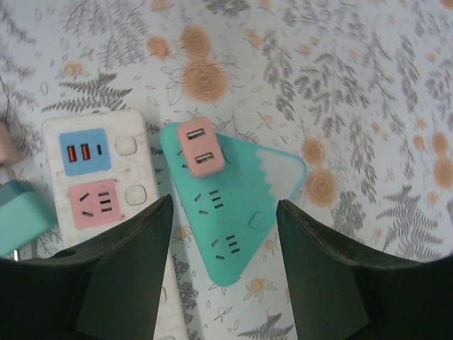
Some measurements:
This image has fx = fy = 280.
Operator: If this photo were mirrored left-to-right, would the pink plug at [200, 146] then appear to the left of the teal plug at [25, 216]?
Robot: Yes
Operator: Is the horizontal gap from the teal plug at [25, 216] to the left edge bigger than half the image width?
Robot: No
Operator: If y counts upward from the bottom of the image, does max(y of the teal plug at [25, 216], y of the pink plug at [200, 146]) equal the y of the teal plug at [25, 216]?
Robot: No
